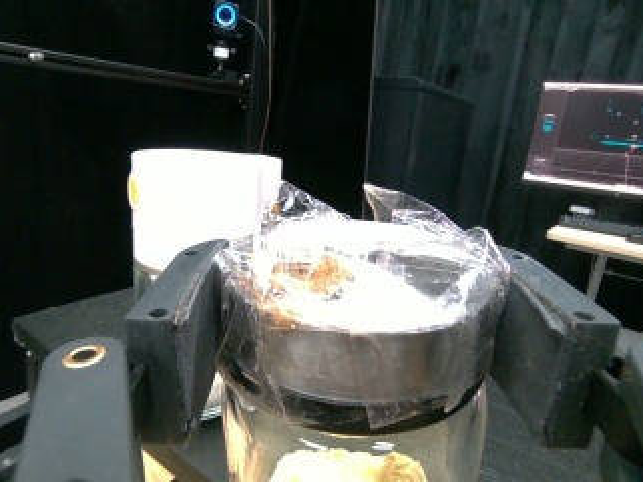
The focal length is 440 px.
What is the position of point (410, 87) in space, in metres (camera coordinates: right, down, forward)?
(0.296, -0.509, 1.452)

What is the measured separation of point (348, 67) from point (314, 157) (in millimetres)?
301

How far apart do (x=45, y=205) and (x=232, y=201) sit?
114.9cm

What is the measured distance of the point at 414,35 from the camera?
209.6cm

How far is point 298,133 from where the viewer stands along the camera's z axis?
1463 millimetres

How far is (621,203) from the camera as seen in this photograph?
5.184ft

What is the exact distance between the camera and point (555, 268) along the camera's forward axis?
1855 millimetres

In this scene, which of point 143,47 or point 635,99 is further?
point 635,99

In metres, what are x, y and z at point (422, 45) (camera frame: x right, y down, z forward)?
(0.482, -0.932, 2.083)

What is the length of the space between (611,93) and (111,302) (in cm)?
170.0

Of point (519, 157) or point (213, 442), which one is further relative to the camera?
point (519, 157)

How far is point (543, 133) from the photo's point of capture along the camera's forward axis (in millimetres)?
1594

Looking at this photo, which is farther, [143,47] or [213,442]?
[143,47]

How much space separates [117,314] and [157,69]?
1.107m

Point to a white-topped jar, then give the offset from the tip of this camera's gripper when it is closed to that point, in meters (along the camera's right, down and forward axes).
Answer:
(201, 215), offset (-0.056, -0.017, 0.069)

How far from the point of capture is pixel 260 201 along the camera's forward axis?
0.669 feet

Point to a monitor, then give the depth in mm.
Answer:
[635, 137], 1461 mm

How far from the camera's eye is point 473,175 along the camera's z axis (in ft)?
6.646

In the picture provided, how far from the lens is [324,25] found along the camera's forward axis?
1354mm
